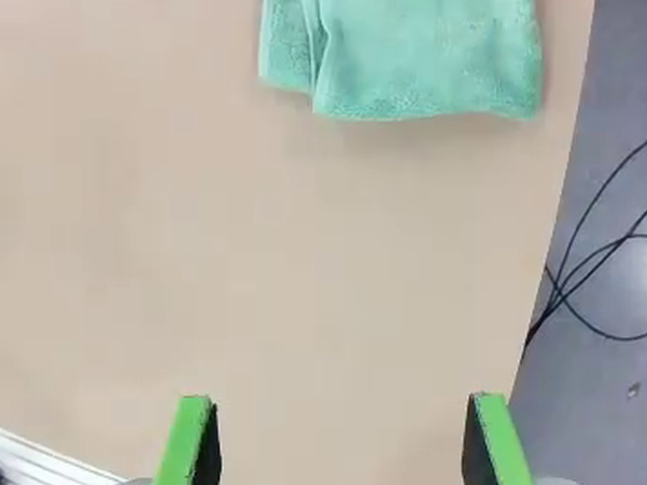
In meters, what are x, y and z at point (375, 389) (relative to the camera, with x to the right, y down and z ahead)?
(0.041, 0.117, 0.514)

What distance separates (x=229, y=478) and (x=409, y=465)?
0.569 feet

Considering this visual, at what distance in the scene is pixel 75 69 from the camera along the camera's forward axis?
518 mm

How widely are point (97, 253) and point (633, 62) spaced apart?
3.586 ft

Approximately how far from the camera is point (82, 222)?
21.79 inches

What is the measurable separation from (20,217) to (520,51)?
17.96 inches

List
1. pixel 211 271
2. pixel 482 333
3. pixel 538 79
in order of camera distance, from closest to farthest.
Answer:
1. pixel 538 79
2. pixel 482 333
3. pixel 211 271

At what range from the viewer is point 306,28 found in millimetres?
437

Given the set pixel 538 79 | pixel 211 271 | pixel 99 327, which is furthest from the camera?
pixel 99 327

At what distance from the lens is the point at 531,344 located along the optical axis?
4.583 feet

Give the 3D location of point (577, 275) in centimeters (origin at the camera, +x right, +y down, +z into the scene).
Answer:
(53.8, 6.7, 132.9)

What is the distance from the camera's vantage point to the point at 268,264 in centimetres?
51.3

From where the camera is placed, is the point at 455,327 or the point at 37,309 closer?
the point at 455,327

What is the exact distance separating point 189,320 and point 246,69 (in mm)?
214

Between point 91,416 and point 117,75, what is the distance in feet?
1.093

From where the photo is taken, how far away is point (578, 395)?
1.393 metres

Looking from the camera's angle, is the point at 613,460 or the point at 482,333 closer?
the point at 482,333

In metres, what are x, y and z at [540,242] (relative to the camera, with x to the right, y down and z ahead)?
(0.153, -0.001, 0.449)

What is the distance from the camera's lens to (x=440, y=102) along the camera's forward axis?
406mm

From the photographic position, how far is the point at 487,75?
0.401 metres

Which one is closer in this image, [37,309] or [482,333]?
[482,333]

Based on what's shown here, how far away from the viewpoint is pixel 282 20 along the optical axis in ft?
1.442

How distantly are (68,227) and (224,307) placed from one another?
16.3 cm
